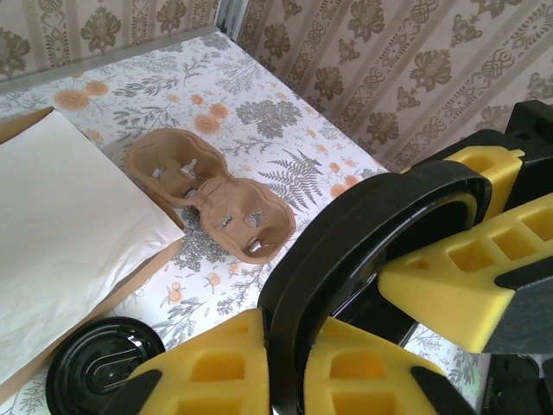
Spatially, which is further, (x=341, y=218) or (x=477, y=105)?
(x=477, y=105)

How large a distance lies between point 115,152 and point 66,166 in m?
0.09

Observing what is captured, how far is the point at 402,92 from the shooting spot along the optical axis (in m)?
0.60

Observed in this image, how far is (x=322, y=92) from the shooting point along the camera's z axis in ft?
2.29

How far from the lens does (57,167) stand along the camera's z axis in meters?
0.34

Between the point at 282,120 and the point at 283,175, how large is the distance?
0.411 feet

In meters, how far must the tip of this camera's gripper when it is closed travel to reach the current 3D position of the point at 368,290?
0.05

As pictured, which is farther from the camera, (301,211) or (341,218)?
(301,211)

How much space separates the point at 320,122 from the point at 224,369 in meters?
0.60

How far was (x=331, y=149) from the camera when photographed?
599 millimetres

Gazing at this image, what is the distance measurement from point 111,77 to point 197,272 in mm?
331

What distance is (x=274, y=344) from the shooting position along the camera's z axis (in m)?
0.07

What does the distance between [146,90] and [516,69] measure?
552 millimetres

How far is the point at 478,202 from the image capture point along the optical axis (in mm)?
99

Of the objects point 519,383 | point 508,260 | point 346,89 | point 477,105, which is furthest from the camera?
point 346,89

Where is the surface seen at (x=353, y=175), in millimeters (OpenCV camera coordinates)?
(128, -55, 582)

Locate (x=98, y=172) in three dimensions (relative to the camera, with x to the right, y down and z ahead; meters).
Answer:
(-0.189, -0.037, 0.350)

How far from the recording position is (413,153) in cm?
65.4

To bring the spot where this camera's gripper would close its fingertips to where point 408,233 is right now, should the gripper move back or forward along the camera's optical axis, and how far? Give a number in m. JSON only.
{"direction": "forward", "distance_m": 0.026}

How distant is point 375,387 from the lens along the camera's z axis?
58 millimetres

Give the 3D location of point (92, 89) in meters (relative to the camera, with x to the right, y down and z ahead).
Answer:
(-0.265, -0.168, 0.473)

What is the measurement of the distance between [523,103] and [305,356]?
142 millimetres

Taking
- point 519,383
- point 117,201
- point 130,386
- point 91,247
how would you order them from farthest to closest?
point 519,383
point 117,201
point 91,247
point 130,386

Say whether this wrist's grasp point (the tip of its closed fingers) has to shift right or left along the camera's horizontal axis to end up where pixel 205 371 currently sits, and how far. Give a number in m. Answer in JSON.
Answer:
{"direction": "left", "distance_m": 0.018}

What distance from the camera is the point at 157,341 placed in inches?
11.83

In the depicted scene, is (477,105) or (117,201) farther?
(477,105)

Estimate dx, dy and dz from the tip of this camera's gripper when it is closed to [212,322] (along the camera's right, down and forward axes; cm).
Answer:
(-7.4, 9.0, 26.9)
